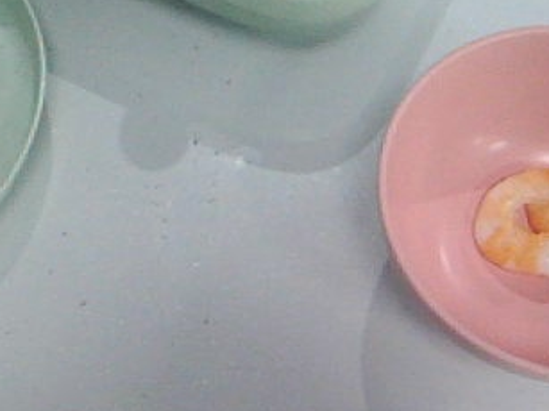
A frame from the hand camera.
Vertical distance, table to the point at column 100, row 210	0 cm
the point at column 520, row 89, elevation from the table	4 cm
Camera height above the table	33 cm
